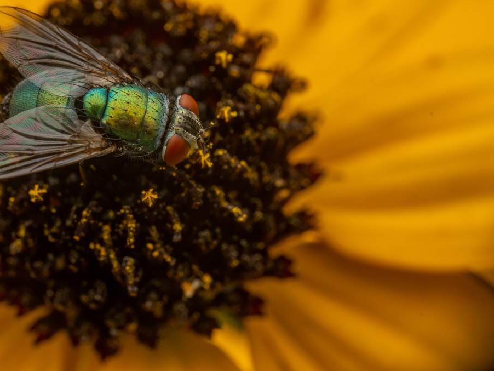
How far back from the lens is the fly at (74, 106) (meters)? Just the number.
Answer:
0.044
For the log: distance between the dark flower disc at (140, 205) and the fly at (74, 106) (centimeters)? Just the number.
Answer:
0.5
